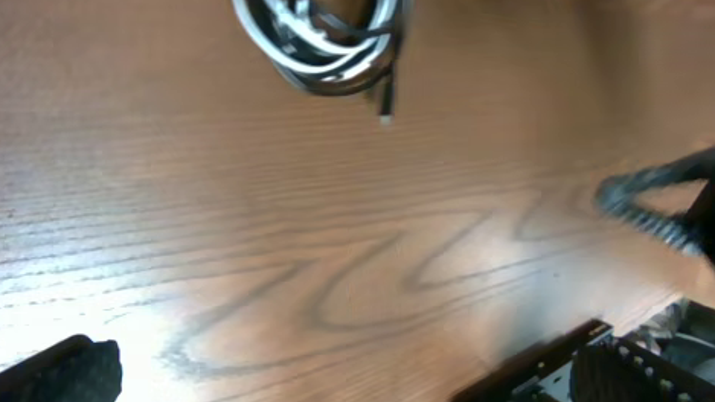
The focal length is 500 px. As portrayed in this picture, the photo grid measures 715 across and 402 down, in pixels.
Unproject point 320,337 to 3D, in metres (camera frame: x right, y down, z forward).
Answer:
(-0.027, 0.099, 0.360)

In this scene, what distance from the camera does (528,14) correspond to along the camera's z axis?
405 millimetres

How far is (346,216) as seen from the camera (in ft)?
1.13

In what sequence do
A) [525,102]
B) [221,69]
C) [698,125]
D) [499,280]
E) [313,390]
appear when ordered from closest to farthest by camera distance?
1. [221,69]
2. [313,390]
3. [525,102]
4. [499,280]
5. [698,125]

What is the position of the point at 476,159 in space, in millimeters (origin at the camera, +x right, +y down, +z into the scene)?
(99, -35, 414)

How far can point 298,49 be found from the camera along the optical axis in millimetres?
262

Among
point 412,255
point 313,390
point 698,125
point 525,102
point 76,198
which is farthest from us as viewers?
point 698,125

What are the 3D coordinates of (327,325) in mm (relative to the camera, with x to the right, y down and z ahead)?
(-22, 90, 361)

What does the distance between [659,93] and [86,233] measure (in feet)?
2.07

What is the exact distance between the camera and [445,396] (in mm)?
487

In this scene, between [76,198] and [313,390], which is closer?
[76,198]

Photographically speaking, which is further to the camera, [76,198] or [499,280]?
[499,280]

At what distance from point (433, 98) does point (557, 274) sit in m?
0.30

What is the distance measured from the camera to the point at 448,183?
1.319ft

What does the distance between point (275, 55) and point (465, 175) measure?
21.0 cm

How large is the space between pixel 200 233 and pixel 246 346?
0.09 meters

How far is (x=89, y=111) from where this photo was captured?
0.23m

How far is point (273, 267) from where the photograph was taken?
31.8 cm

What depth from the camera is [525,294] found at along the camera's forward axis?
0.53 m

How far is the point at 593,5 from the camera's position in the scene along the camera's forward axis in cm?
46.1

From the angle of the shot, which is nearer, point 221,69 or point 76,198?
point 76,198

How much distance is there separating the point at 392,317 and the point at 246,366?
0.423 feet

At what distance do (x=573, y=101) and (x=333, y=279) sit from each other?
1.001 feet
